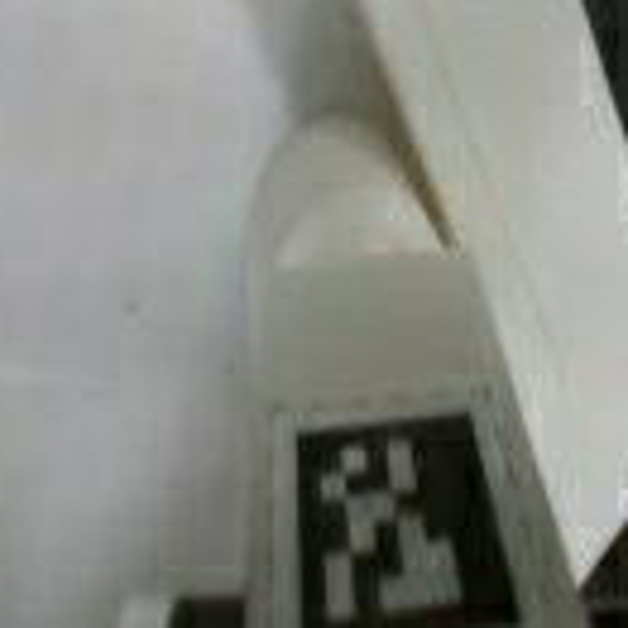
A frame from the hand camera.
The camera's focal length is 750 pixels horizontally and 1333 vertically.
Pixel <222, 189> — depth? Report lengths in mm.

142

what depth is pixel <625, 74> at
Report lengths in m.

0.150

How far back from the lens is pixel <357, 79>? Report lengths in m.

0.141

